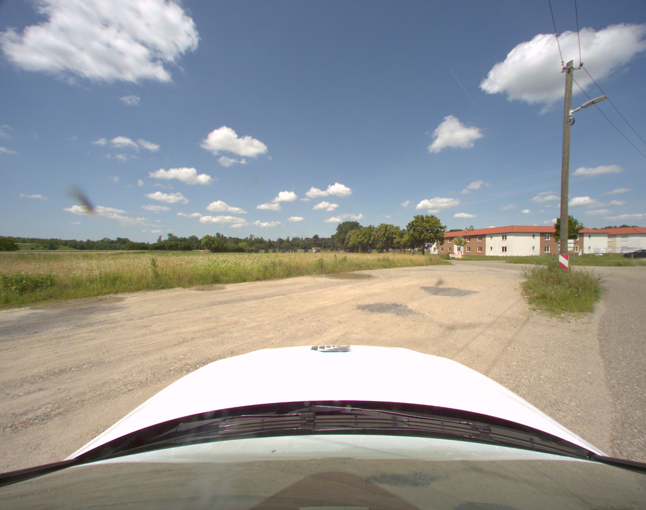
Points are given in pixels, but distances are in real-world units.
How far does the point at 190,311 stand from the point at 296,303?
9.41 feet

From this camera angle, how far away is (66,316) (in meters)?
6.27

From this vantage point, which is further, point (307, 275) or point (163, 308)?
point (307, 275)

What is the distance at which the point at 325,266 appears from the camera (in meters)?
18.2

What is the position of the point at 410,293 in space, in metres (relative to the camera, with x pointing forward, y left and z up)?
(8.58, -2.95, -1.41)

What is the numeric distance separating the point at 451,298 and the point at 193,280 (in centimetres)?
1139

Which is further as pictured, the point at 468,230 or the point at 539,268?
the point at 468,230

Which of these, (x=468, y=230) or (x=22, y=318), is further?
(x=468, y=230)

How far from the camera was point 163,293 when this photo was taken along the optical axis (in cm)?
945

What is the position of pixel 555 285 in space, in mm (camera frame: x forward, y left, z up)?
(7231, -6820, -942)

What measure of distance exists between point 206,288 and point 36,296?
17.0 ft

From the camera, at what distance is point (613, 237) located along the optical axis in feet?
213

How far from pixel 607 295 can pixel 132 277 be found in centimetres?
1789

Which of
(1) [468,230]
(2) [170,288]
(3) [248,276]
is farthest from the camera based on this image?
(1) [468,230]

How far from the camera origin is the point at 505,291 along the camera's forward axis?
343 inches

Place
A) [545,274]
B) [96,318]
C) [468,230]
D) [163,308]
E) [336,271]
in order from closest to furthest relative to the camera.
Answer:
[96,318] → [163,308] → [545,274] → [336,271] → [468,230]

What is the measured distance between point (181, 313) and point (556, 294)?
33.5ft

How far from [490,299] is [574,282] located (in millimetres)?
2531

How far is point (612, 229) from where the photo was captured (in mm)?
66867

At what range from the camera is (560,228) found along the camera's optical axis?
30518mm

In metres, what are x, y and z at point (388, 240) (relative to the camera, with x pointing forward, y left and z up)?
(79.94, -20.24, 4.30)

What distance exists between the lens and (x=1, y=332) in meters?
5.02

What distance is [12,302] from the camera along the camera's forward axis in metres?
7.61
